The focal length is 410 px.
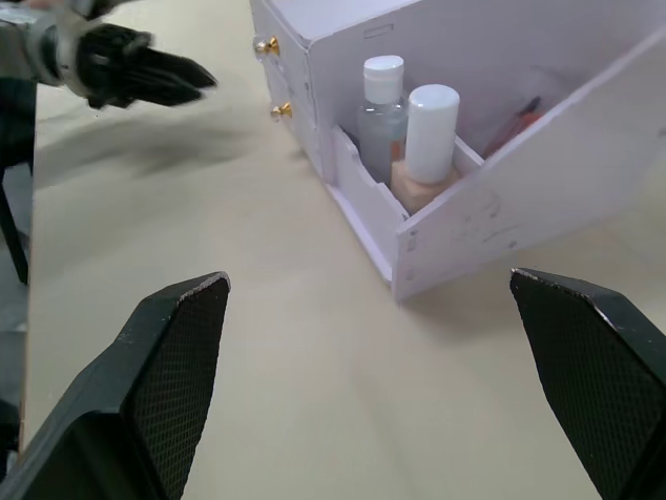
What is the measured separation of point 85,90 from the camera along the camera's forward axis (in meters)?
0.357

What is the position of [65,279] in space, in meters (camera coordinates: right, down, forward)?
(-0.196, 0.022, 0.303)

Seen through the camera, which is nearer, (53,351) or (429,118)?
(429,118)

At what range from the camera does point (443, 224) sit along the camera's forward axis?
221 millimetres

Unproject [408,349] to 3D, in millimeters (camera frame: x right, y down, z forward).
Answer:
(44, 58, 245)

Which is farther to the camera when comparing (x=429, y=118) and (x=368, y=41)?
(x=368, y=41)

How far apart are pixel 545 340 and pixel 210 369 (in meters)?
0.071

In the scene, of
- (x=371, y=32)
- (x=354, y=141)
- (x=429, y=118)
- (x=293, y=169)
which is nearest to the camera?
(x=429, y=118)

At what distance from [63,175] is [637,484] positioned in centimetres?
44.8

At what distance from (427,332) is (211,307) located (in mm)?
185

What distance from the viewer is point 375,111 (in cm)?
24.3

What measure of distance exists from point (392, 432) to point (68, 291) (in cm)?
24.3

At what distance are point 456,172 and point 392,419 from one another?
0.447 ft

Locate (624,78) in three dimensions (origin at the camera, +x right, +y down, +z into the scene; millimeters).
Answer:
(139, -82, 194)

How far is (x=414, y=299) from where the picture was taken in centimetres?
26.5

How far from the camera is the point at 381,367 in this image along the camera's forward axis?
9.40 inches

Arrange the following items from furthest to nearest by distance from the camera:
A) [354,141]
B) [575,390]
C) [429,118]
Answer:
[354,141] > [429,118] > [575,390]

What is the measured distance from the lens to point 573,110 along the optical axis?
0.647 feet

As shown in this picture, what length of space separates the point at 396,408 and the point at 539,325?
0.495 ft

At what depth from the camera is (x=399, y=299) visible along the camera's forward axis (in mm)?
266

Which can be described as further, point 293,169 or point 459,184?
point 293,169

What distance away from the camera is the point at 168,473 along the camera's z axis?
0.217 feet

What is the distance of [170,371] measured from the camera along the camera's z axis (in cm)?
6.8
